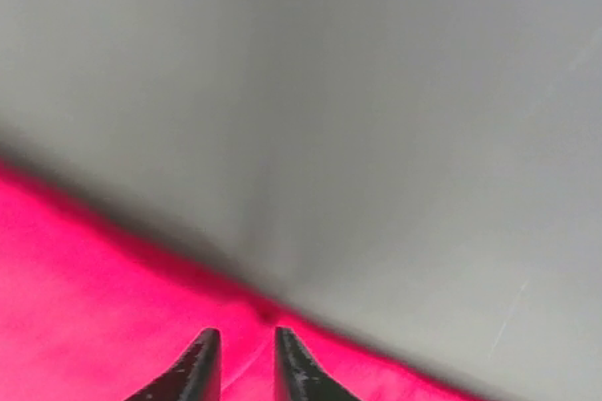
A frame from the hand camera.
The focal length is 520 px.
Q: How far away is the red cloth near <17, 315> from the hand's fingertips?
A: That's about 97 mm.
